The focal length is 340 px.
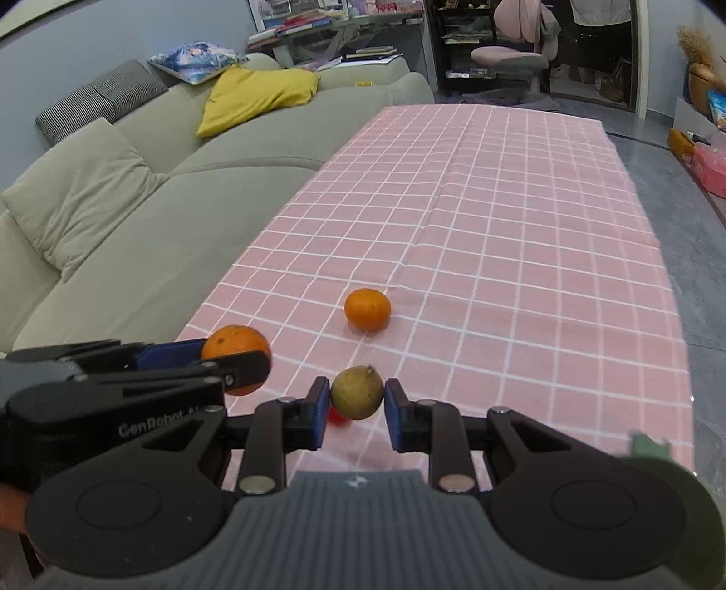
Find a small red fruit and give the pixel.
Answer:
(338,415)

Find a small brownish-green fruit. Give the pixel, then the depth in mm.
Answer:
[357,393], 137 mm

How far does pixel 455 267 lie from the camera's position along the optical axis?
37.5cm

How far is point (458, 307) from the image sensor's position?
336mm

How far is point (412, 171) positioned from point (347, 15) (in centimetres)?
134.8

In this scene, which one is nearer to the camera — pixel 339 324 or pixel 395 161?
pixel 339 324

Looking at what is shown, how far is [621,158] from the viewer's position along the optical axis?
4.034ft

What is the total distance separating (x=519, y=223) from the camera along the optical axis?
40.4cm

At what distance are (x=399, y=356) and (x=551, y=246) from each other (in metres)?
0.237

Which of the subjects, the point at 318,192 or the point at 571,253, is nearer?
the point at 571,253

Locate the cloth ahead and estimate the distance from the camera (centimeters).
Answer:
(442,322), 32.8 centimeters

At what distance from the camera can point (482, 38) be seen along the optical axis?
177.7cm

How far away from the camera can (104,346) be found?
0.155 m

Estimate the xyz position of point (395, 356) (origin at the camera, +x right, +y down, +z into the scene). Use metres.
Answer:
(0.033, 0.047, 0.312)

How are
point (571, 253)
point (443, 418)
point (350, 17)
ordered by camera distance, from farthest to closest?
point (350, 17), point (571, 253), point (443, 418)

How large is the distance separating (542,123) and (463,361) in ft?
2.230

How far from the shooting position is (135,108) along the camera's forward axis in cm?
89.1

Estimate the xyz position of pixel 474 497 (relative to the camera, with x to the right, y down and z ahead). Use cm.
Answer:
(2.1, 3.4, 5.2)

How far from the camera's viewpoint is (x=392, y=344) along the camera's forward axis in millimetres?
323

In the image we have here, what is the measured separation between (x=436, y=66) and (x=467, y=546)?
2.794m
